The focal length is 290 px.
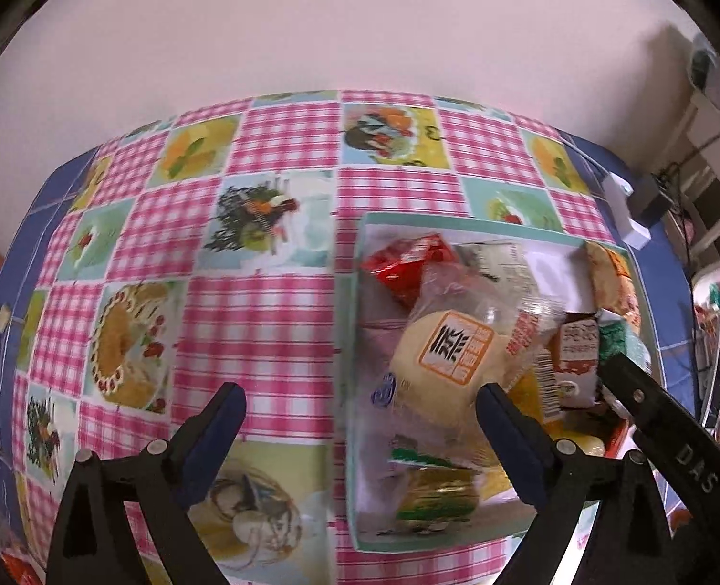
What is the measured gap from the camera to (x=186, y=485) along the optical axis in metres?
0.057

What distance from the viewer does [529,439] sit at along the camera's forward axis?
0.069 m

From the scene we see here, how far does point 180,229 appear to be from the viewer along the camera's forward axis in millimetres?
242

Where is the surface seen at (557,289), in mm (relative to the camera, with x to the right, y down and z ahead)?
(178, -5, 222)

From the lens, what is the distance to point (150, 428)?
0.164m

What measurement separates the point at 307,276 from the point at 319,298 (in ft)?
0.069

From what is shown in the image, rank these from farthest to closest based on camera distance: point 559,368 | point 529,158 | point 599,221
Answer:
point 529,158, point 599,221, point 559,368

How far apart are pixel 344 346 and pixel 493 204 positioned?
202 mm

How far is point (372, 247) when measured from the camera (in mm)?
228

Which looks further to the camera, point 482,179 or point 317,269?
point 482,179

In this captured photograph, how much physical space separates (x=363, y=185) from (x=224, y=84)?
0.281 m

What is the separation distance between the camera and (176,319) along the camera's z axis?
0.203m

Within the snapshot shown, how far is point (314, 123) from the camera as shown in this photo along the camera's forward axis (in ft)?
0.992

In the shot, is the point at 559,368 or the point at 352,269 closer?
the point at 559,368

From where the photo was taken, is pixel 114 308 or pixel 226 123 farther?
pixel 226 123

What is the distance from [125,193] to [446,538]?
474mm

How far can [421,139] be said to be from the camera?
29.9cm

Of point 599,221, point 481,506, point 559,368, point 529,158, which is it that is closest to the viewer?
point 481,506

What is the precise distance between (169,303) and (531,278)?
0.965ft

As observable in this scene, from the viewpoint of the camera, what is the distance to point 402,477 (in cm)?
13.5

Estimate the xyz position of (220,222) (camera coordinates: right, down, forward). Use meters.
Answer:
(-0.129, -0.066, 0.246)

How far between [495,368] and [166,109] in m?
0.529

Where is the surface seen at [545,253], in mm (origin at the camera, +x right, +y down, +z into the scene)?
(176, -39, 237)
